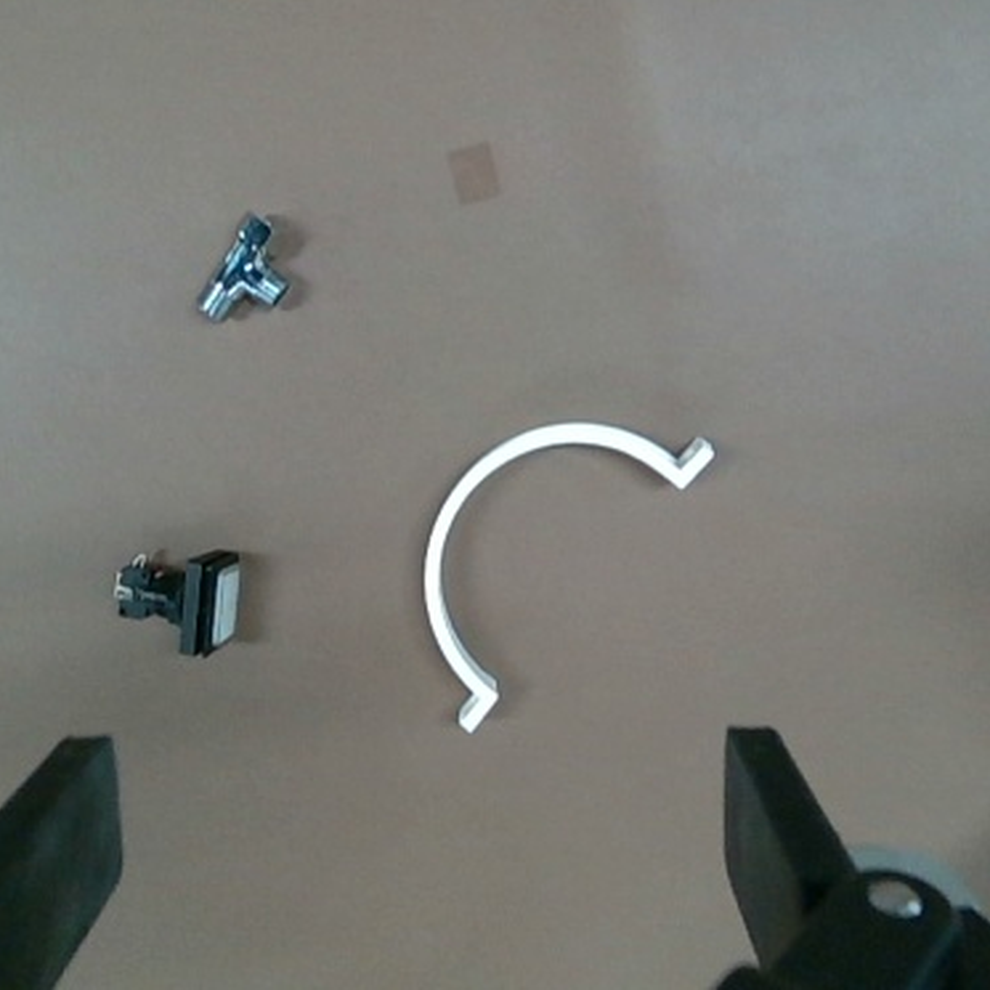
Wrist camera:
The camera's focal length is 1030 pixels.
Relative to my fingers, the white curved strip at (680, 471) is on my right.
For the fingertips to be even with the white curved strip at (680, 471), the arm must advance 0.371 metres.
